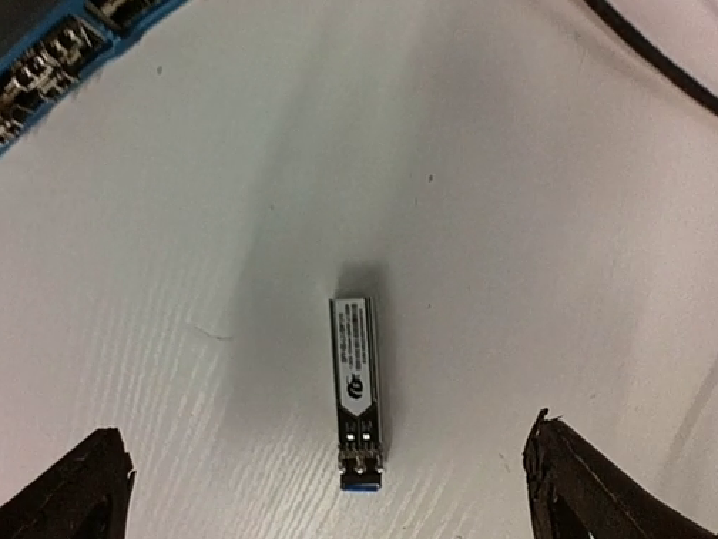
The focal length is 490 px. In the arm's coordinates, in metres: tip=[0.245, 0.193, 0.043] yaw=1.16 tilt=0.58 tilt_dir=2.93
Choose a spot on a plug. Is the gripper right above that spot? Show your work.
Plug: pixel (358, 389)
Spot straight below the gripper: (347, 401)
Gap right in the image ≈ 0.004 m
Gap up in the image ≈ 0.004 m
Image right, in the arm's axes = (cos(yaw), sin(yaw)) = (cos(1.16), sin(1.16)) = (0.399, 0.917)
Image up, in the arm's axes = (-sin(yaw), cos(yaw)) = (-0.917, 0.399)
Move = gap right × image right + gap up × image up = 0.004 × (0.399, 0.917) + 0.004 × (-0.917, 0.399) = (-0.002, 0.005) m
New position = tip + move = (0.245, 0.193) + (-0.002, 0.005) = (0.243, 0.198) m
Distance to move = √((-0.002)² + 0.005²) = 0.005 m
Lined up (within 0.02 m)? 0.005 < 0.02, so yes
